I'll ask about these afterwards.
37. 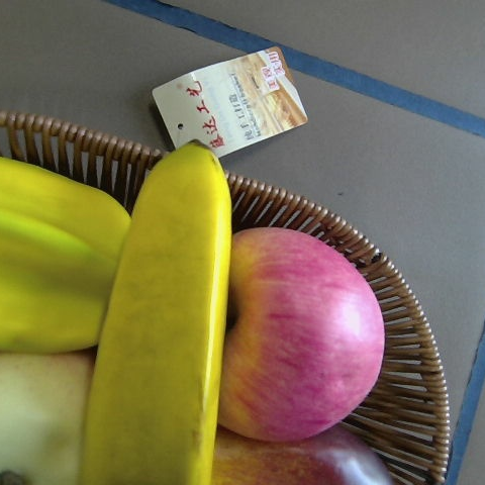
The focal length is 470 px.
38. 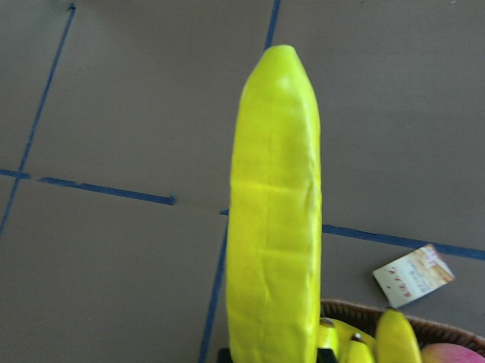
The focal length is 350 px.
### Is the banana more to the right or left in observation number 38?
right

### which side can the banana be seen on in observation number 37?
left

